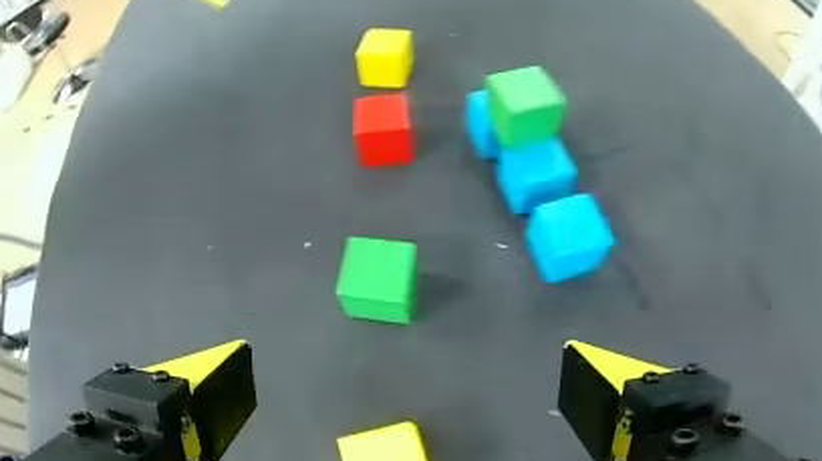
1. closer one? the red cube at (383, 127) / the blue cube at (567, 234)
blue cube
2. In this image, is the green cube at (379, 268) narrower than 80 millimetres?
yes
